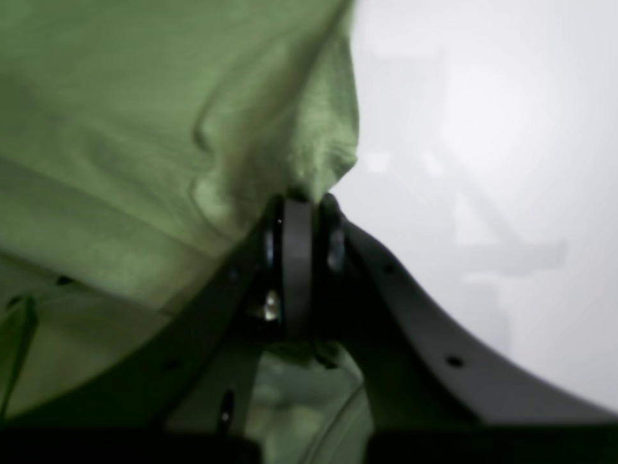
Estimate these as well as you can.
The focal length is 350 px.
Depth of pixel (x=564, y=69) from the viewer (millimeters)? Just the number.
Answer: 174
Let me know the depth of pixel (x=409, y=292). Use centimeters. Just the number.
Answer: 7.3
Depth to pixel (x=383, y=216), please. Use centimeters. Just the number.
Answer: 17.3
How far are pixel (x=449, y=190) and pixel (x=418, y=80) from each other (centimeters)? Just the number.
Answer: 5.5
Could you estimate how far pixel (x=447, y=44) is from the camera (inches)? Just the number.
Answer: 6.6
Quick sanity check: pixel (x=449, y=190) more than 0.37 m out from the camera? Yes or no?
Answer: no
